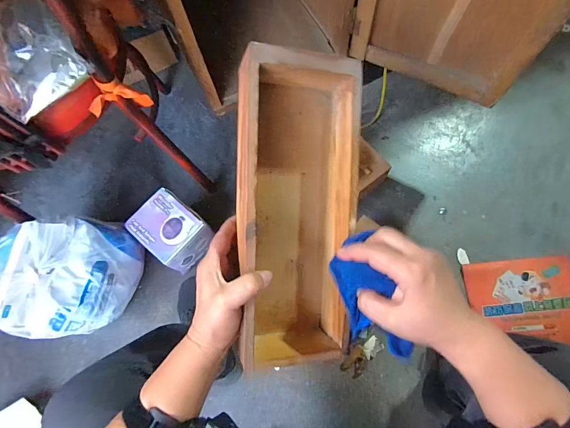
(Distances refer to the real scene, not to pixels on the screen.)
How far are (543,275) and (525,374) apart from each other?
2.135 ft

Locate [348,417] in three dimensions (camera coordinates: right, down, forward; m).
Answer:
(0.138, 0.439, 0.708)

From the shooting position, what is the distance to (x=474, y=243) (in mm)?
810

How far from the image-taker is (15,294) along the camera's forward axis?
0.600 meters

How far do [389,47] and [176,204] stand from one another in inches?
23.18

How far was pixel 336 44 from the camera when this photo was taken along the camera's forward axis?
2.496 ft

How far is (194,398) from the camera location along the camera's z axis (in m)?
0.314

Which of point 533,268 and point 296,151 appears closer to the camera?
point 296,151

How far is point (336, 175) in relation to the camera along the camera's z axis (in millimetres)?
370

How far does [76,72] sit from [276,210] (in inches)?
12.18

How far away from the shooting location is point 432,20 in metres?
0.621

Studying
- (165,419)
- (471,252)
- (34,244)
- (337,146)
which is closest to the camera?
(165,419)

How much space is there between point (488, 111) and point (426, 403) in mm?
771

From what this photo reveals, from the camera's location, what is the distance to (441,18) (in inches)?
24.02

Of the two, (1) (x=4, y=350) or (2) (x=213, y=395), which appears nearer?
(2) (x=213, y=395)

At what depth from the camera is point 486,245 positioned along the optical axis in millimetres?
804

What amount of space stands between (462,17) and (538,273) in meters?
0.597

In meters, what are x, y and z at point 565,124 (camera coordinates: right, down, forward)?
(0.801, -0.255, 0.913)

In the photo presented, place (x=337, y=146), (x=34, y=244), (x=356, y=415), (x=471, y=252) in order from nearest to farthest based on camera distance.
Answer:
(x=337, y=146)
(x=34, y=244)
(x=356, y=415)
(x=471, y=252)

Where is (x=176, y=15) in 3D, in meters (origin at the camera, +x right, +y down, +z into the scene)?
(-0.168, -0.308, 0.517)

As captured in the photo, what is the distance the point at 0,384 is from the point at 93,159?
0.590 m

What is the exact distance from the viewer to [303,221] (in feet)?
1.280

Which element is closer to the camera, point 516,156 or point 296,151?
point 296,151
